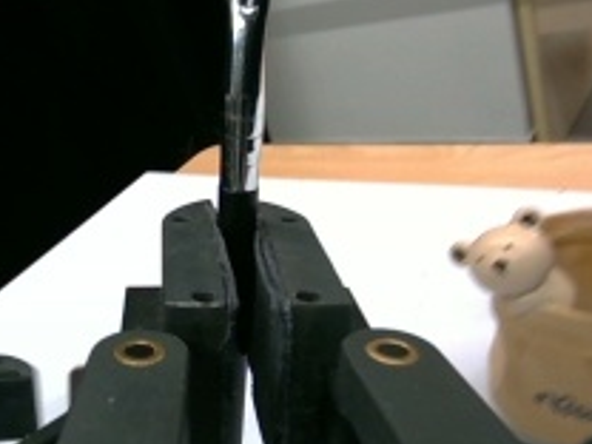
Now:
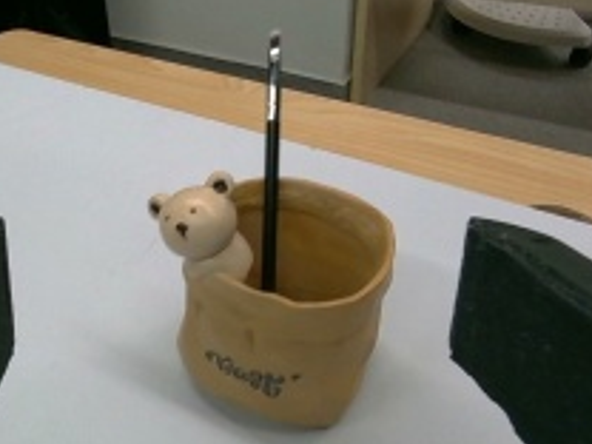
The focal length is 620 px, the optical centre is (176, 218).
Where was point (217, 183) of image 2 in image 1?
[524, 219]
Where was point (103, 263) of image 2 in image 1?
hidden
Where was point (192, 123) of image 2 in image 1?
[418, 193]
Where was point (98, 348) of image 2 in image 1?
hidden
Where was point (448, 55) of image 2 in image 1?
out of view
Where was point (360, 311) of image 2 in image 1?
out of view
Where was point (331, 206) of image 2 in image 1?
out of view
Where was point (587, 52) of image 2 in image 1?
out of view
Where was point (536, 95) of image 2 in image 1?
out of view
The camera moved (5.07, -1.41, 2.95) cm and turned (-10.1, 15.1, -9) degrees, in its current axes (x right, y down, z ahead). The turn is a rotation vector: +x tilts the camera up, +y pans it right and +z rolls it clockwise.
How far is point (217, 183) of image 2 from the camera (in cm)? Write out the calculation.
In image 1: (524, 219)
Lens distortion: small
Corrected for the turn = (524, 219) rotated by (10.1, -15.1, 9) degrees = (339, 152)
Shift in x = 339 − 217 = 122 px
Pixels from centre = 339 − 176 = 163 px
Depth = (focal length × move right − pixels from centre × move ahead) ÷ shift = (620 × 5.07 − 163 × 2.95) ÷ 122 = (3143.4 − 480.85) ÷ 122 = 2662.55 ÷ 122 = 21.8 cm
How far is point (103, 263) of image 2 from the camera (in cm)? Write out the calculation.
In image 1: hidden, so can't triangulate
Depth by eye ≈ 34.1 cm
